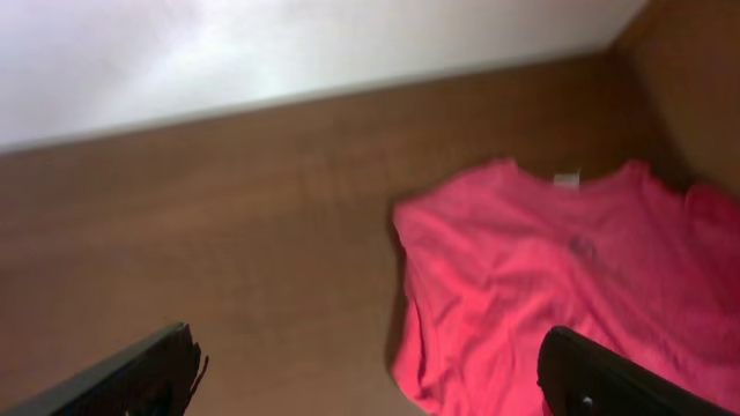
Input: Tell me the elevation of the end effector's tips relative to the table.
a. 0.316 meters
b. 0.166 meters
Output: a.
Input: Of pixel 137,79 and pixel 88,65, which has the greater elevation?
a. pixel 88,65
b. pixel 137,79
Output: a.
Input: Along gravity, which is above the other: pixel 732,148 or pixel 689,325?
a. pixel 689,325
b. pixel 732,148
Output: b.
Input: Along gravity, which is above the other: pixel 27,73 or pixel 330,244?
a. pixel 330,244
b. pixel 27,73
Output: b.
